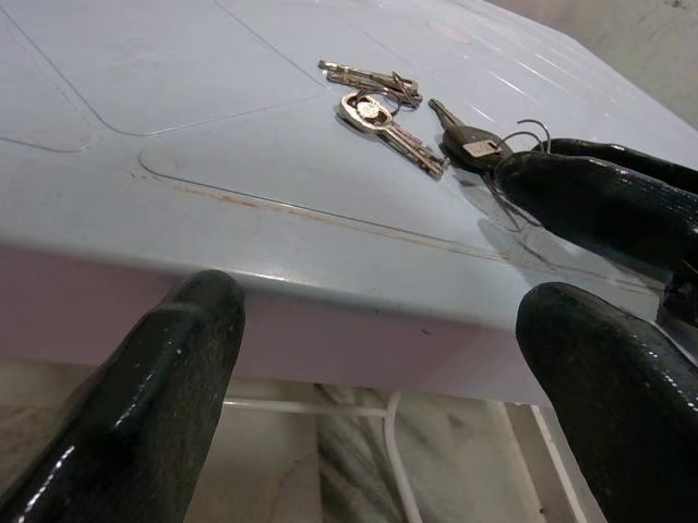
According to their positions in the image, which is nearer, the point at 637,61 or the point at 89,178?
the point at 89,178

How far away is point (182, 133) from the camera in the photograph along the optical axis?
14.5cm

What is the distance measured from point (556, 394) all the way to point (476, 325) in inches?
1.79

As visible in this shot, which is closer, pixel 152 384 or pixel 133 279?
pixel 152 384

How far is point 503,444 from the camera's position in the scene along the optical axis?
0.967 meters

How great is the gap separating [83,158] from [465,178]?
145mm

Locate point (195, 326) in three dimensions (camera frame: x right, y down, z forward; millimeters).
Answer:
(-26, 10, 73)

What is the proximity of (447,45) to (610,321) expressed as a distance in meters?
0.370

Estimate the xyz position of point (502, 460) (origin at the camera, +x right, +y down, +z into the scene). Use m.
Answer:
(0.309, 0.419, 0.940)

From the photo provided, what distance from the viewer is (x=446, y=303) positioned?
13.1 cm

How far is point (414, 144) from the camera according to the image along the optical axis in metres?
0.196

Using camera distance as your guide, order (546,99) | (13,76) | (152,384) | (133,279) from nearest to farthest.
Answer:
1. (152,384)
2. (133,279)
3. (13,76)
4. (546,99)

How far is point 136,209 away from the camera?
113mm

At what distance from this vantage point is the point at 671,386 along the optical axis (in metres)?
0.061

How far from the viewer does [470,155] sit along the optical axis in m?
0.201

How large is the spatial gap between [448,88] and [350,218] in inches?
7.29

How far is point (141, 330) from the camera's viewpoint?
0.070 metres

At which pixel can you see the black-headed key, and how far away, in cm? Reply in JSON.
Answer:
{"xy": [464, 135], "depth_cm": 21.0}
